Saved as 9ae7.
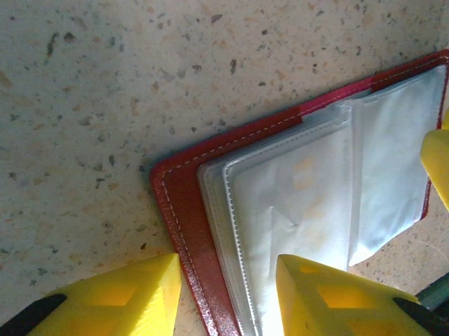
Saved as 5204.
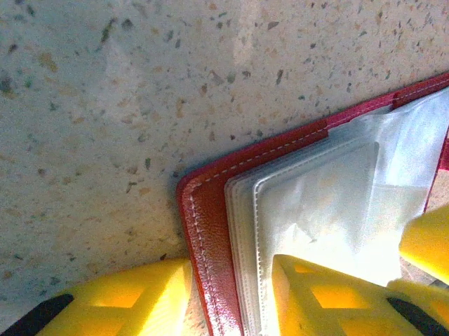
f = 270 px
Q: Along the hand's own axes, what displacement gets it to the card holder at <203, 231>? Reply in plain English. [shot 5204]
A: To land the fingertips on the card holder at <203, 231>, translate the gripper 0.3 inches to the left, 0.7 inches up and 0.1 inches back.
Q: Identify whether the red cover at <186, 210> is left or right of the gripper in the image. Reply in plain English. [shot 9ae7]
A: To bring the tool in line with the red cover at <186, 210>, nudge it left.
